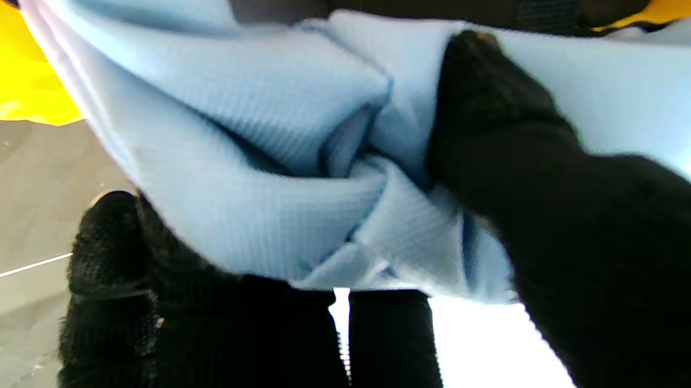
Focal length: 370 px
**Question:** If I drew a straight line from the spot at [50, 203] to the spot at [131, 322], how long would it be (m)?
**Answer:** roughly 0.448 metres

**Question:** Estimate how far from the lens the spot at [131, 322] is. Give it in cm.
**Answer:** Its depth is about 10.0 centimetres.

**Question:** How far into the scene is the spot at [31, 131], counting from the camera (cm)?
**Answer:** Roughly 41.9 centimetres from the viewpoint.

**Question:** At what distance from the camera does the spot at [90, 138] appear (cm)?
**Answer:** That's 45.7 centimetres.

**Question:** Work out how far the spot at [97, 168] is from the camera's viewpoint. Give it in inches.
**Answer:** It's 18.3 inches away.

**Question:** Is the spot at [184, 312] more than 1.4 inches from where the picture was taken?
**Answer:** Yes.

